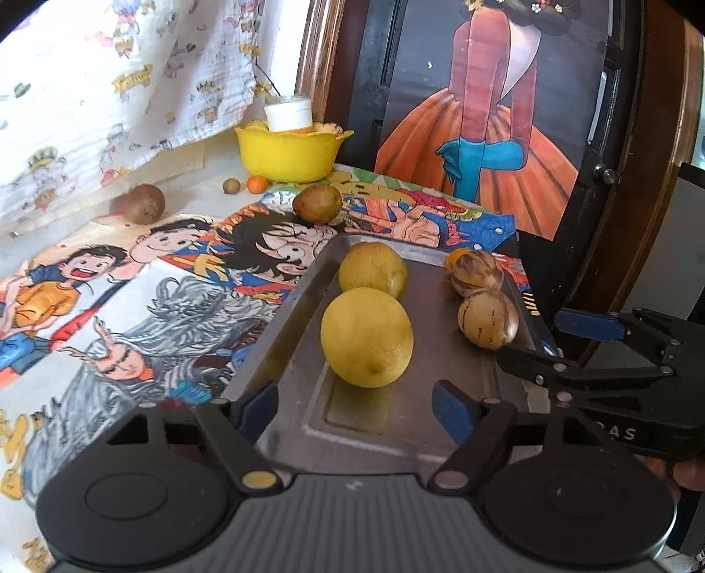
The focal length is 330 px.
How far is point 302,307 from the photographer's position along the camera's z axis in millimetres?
244

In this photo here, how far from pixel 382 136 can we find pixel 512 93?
0.399 metres

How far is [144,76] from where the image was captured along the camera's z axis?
241 millimetres

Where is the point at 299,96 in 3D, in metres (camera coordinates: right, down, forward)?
(-0.097, -0.360, 0.475)

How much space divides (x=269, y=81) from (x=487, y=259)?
523 mm

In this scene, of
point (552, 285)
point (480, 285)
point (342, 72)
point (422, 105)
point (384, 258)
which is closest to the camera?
point (384, 258)

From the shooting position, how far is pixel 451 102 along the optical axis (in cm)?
73.7

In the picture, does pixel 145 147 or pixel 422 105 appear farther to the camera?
pixel 422 105

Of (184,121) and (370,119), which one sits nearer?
(184,121)

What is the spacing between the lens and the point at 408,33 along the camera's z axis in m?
0.643

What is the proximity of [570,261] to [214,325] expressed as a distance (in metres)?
1.084

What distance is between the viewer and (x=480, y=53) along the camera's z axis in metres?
0.638

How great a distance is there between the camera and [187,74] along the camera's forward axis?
34.0cm

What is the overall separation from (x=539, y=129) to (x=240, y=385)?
0.970 m

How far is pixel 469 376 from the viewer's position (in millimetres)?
220

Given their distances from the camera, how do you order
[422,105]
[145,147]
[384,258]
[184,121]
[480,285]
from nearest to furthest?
[384,258] → [480,285] → [145,147] → [184,121] → [422,105]

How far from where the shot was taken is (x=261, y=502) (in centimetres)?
5.0

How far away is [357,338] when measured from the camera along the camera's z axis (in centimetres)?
17.2

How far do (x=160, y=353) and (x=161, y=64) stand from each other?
0.352 m

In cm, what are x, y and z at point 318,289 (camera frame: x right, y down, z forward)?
(-3.1, -1.3, 27.3)

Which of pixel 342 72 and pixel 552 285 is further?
pixel 552 285

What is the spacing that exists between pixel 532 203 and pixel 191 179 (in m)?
0.896

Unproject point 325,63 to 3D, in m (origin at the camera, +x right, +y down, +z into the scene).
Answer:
(-0.063, -0.517, 0.555)
